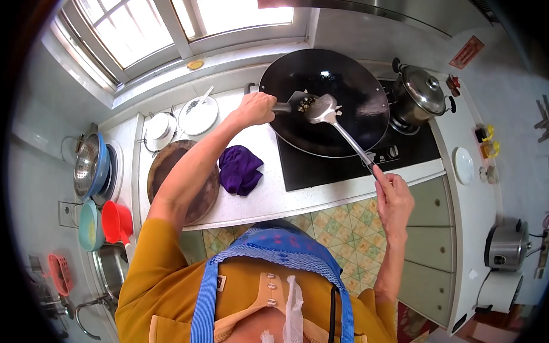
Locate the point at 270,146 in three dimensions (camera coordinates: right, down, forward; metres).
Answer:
(-0.015, -0.094, 0.678)

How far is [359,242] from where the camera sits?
1262mm

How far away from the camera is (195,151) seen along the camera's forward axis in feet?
0.95

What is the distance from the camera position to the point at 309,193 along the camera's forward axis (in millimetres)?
624

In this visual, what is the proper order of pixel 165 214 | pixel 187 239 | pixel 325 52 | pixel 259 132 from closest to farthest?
pixel 165 214 → pixel 325 52 → pixel 259 132 → pixel 187 239

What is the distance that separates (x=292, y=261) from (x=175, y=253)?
17.8cm

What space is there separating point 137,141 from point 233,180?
21.42 inches

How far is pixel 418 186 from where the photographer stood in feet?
2.29

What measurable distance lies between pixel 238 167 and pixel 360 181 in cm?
44.3

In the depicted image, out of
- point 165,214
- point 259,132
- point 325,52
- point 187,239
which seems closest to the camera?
point 165,214

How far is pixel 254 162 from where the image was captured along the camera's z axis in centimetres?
64.3

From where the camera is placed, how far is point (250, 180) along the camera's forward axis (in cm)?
62.0

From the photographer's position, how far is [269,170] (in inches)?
25.45

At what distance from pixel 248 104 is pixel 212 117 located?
0.38 metres

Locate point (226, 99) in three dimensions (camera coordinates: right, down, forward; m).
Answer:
(-0.199, -0.294, 0.696)

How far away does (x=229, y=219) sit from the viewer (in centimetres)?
61.5

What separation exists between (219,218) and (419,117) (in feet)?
3.03

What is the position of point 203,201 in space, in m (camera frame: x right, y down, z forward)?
(-0.246, 0.104, 0.598)

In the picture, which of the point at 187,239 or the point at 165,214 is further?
the point at 187,239

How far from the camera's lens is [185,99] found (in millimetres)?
703

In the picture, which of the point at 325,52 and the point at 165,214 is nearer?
the point at 165,214

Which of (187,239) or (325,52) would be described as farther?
(187,239)

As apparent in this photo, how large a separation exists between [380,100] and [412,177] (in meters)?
0.37
